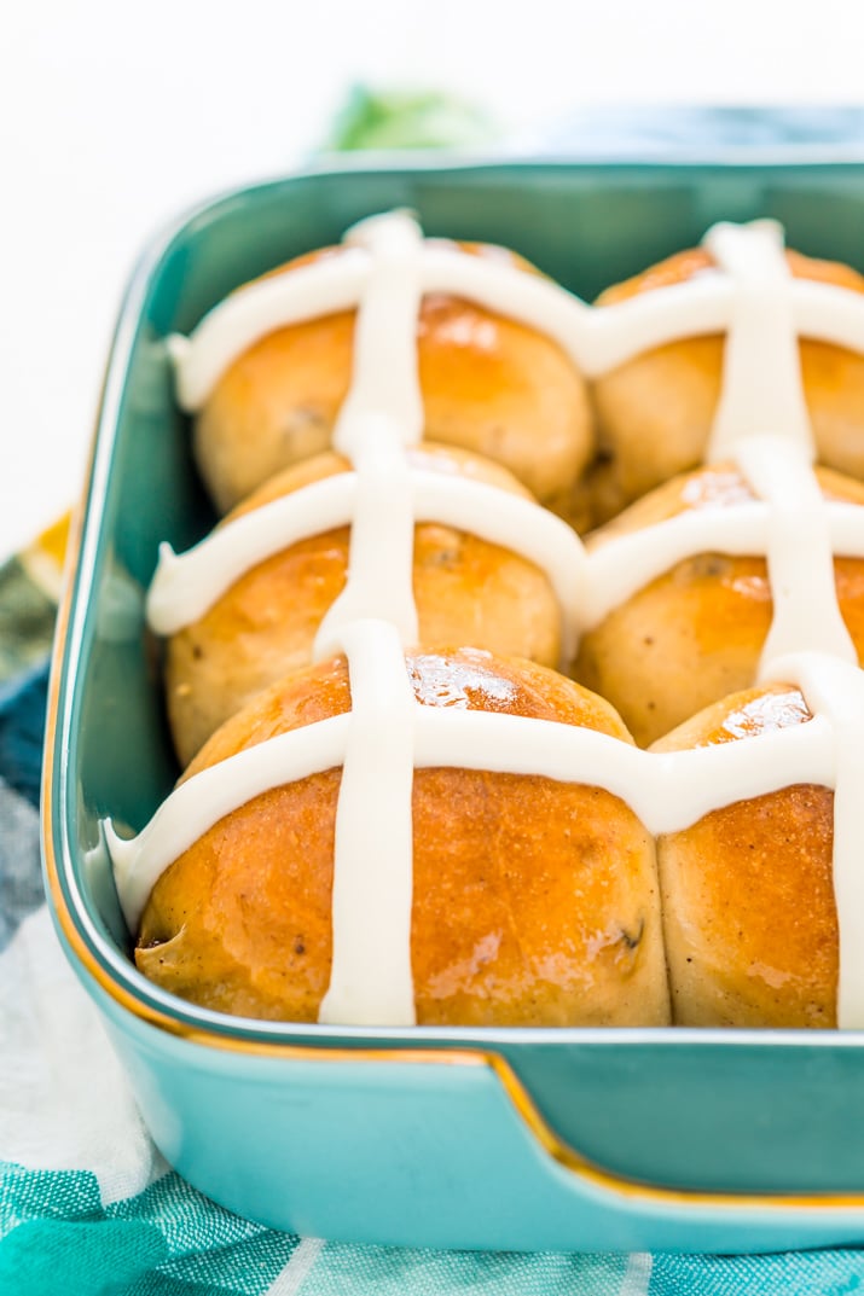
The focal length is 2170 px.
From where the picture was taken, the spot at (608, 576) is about 37 cm away.
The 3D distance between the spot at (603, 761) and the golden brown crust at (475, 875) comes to 3 cm.
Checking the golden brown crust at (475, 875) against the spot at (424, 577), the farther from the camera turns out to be the spot at (424, 577).
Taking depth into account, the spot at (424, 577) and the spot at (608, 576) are 3 cm apart.
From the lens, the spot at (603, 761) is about 31 cm away.
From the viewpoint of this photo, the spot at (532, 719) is 32 cm away.
